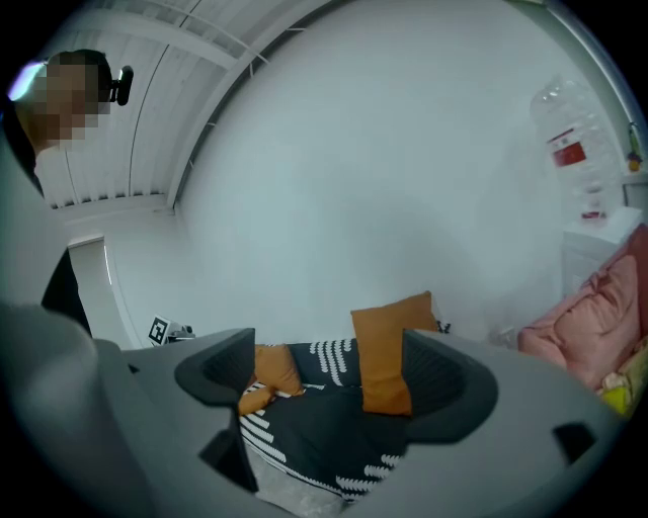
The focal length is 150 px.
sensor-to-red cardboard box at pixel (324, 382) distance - red cardboard box not found
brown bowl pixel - no brown bowl visible
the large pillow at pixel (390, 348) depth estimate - 53.7 centimeters
